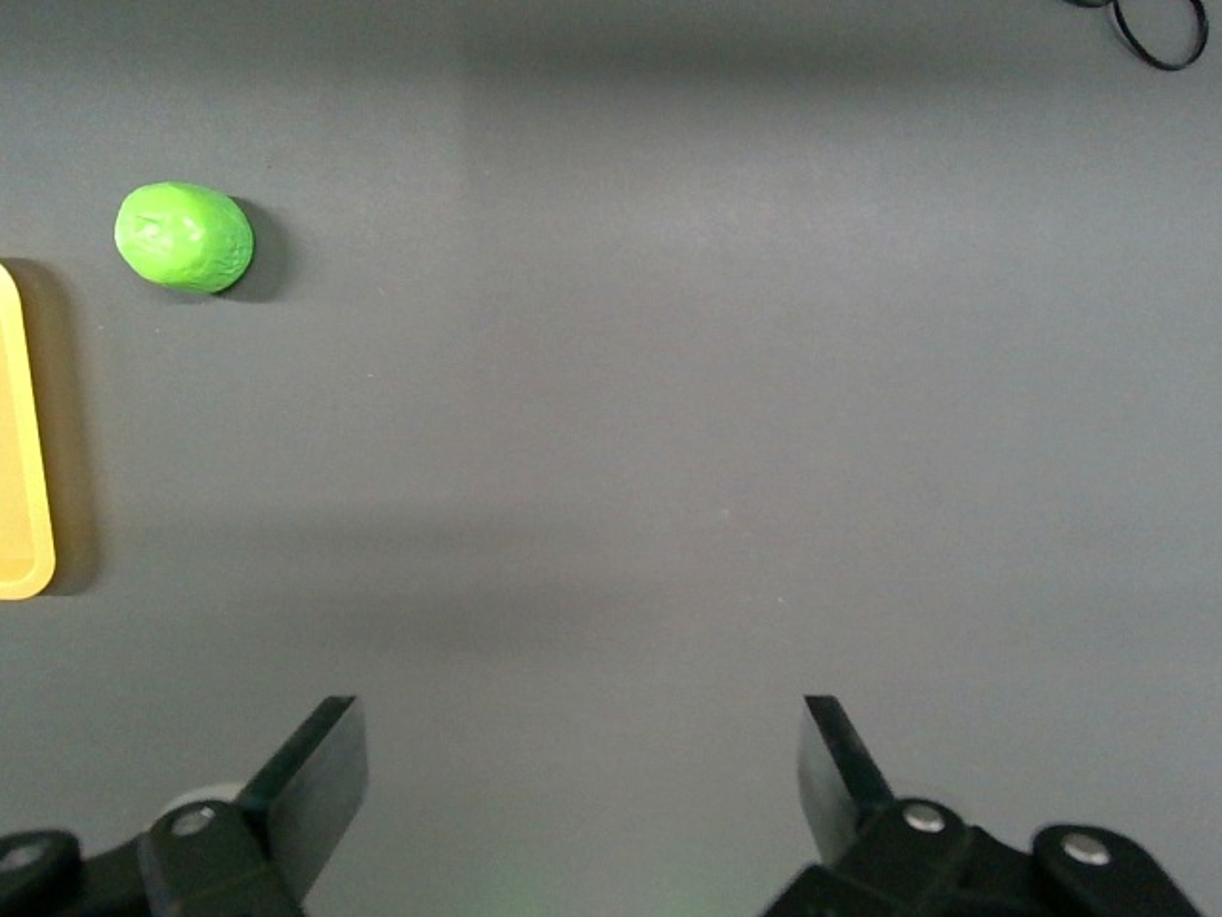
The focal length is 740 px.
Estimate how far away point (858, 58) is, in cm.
51.6
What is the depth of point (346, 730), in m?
0.141
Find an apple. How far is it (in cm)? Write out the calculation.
Location: (184, 235)
Opposite edges: (174, 290), (195, 187)
Span in the image = sqrt((195 - 174)**2 + (290 - 187)**2) = 105 px
Actual span ~ 7.0 cm
Distance from the camera = focal length * actual span / span in the image = 740 * 7.0 / 105 = 49.3 cm
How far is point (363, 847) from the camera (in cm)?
64.3
